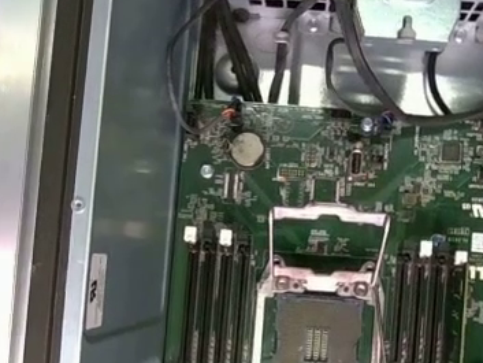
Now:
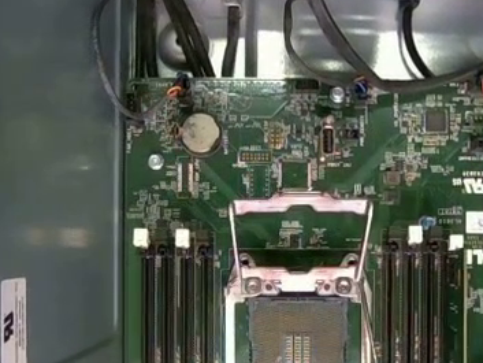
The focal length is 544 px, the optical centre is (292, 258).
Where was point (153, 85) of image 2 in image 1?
[209, 106]
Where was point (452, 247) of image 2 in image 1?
[457, 261]
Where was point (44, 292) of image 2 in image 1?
[115, 269]
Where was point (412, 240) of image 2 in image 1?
[423, 253]
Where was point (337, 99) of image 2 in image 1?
[366, 128]
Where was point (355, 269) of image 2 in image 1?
[371, 275]
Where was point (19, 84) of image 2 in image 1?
[120, 102]
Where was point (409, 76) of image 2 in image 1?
[431, 112]
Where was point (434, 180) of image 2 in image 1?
[446, 203]
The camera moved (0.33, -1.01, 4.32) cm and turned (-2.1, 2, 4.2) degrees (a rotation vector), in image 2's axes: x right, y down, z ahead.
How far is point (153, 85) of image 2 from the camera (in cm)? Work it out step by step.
Match in image 1: (209, 106)
Lens distortion: small
With the camera's turn undone = (209, 106) rotated by (2.1, -2, -4.2) degrees = (177, 91)
Parallax in x = 177 - 153 = 24 px
Pixels from centre = 177 - 292 = -115 px
Depth = (focal length * move right - pixels from centre * move ahead) / parallax = (544 * 0.33 - (-115) * 4.32) / 24 = (179.52 - (-496.8)) / 24 = 676.32 / 24 = 28.2 cm
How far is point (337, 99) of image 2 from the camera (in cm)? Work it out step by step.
Match in image 1: (366, 128)
Lens distortion: small
With the camera's turn undone = (366, 128) rotated by (2.1, -2, -4.2) degrees = (337, 103)
Parallax in y = 103 - 99 = 4 px, too small to triangulate
Estimated depth: about 28.1 cm
